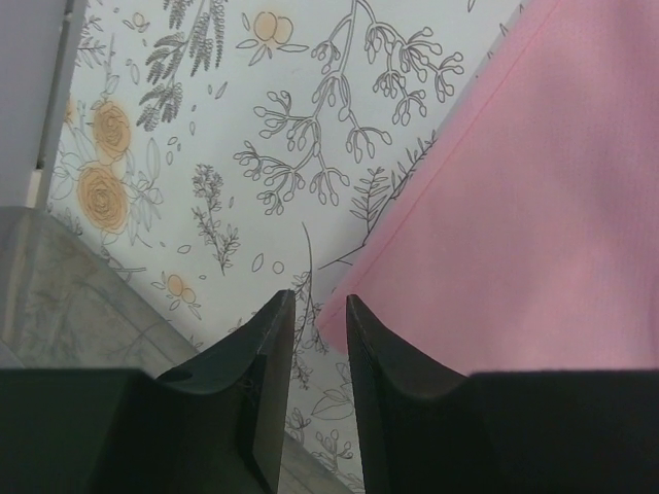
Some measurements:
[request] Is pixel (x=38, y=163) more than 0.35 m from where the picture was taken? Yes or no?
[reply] no
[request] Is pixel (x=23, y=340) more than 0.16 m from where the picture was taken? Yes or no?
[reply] yes
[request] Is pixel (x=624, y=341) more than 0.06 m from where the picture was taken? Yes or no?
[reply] yes
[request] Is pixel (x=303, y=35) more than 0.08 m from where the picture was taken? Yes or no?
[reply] yes
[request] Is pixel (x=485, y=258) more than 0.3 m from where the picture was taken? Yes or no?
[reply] no
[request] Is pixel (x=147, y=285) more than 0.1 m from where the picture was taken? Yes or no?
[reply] yes
